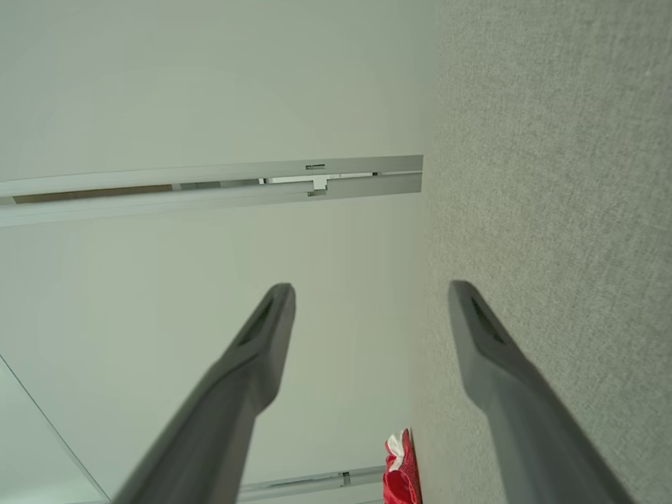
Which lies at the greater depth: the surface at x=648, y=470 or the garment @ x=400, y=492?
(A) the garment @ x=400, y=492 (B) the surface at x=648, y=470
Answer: A
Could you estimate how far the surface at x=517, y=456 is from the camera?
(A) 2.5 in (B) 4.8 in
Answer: A
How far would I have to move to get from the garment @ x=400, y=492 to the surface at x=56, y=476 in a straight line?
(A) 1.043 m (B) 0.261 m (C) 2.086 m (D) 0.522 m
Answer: A
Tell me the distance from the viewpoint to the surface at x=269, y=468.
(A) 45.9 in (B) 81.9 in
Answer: A
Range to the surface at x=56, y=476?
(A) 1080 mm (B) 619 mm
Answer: A
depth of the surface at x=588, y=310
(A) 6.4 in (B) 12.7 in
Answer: A
